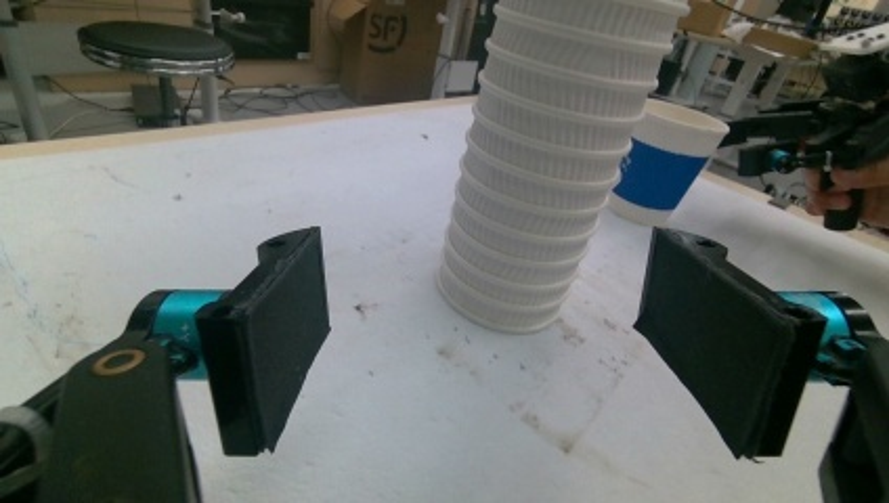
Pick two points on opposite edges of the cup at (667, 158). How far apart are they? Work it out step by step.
Physical size ~ 11.2 cm
Edge pixels: (637, 223), (690, 109)
Size in pixels = sqrt((690 - 637)**2 + (223 - 109)**2) = 126 px
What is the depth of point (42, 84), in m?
1.896
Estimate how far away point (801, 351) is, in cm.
6.7
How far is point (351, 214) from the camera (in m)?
0.320
